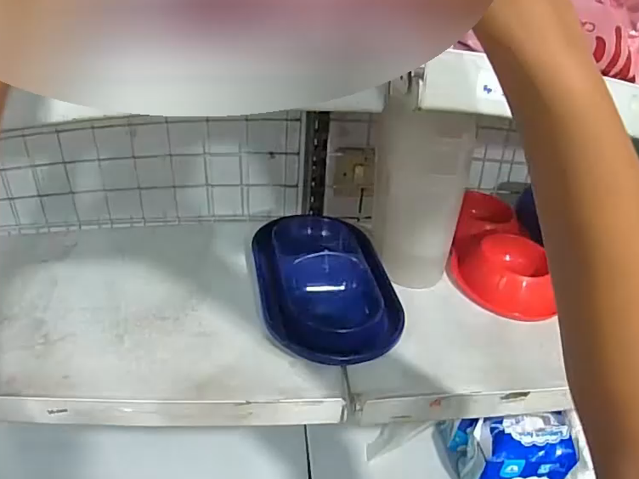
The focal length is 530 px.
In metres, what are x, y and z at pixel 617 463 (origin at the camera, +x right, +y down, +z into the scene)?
(0.163, 0.106, 0.225)

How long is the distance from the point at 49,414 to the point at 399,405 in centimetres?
32.6

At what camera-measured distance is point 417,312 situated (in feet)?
1.93

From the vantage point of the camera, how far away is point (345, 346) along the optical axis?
0.52 metres

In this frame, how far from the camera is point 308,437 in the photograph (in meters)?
0.77

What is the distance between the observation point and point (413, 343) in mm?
536

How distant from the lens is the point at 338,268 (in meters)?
0.58

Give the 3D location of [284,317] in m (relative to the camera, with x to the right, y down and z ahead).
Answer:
(-0.036, 0.081, 0.540)

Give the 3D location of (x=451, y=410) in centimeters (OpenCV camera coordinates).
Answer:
(12.9, 15.6, 46.8)

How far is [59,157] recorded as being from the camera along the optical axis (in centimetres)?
69.2

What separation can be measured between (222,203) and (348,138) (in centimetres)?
22.1

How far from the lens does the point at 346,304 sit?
0.55 metres

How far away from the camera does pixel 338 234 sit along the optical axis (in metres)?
0.65

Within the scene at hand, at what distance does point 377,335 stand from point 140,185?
1.379 ft

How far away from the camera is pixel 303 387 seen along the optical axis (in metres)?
0.48

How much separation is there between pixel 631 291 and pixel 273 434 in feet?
2.15
